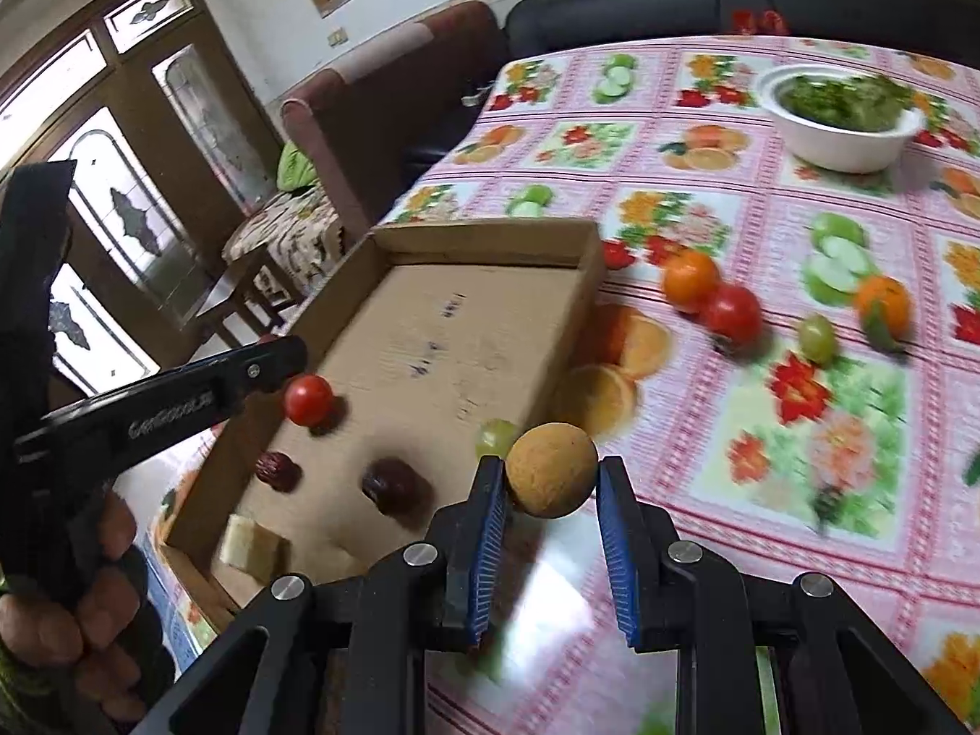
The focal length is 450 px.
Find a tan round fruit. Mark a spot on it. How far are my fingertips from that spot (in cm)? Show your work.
Where the fingertips would meet: pixel (551, 477), depth: about 12.9 cm
Tan round fruit: pixel (550, 465), depth: about 11.3 cm
Ahead = object depth - fingertip depth = 11.3 - 12.9 = -1.6 cm
Right of the fingertips: about -0.1 cm
Down from the fingertips: about -0.8 cm
Straight-line distance = sqrt(ahead^2 + right^2 + down^2) = sqrt((-1.6)^2 + (-0.1)^2 + (-0.8)^2) = 1.8 cm
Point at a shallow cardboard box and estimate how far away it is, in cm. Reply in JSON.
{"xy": [441, 328], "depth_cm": 28.7}
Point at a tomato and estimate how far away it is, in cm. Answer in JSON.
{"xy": [309, 400], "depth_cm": 24.6}
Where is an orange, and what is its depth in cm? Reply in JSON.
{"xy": [690, 276], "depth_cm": 22.2}
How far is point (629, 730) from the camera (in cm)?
12.0
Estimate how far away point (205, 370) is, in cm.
10.8
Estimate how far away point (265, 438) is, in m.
0.267
